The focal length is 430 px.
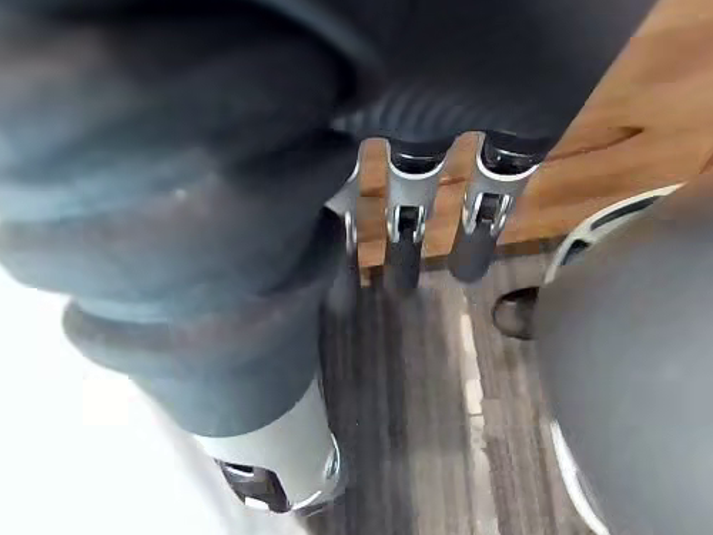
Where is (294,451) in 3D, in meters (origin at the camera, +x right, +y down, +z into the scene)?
(-0.013, 0.038, 0.086)

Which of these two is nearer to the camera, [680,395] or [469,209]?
[680,395]

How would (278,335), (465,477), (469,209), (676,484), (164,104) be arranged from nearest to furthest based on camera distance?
(164,104)
(278,335)
(676,484)
(469,209)
(465,477)

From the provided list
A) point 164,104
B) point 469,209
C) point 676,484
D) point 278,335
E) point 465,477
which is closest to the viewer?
point 164,104

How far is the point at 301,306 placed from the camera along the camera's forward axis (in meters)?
0.068

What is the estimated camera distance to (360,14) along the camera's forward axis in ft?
0.167

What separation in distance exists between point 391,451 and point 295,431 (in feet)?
1.853

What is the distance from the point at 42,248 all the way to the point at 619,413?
11.6 centimetres

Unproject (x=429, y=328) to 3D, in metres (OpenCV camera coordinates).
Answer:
(0.109, 0.091, 0.634)

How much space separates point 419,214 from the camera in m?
0.153

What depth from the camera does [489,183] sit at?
5.12 inches

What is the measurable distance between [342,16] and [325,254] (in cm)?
3.4

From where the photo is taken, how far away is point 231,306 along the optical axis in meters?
0.061

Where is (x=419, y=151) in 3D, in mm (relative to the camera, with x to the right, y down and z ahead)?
(18, -33, 125)

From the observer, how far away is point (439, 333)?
24.76 inches

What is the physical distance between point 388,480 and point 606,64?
0.605 meters

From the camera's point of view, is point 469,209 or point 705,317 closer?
point 705,317

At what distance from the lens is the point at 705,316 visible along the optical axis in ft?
0.283

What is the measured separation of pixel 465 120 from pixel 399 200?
0.067m

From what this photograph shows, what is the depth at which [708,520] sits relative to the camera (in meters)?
0.084

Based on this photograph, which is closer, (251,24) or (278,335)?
(251,24)

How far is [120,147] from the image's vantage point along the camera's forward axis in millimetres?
44
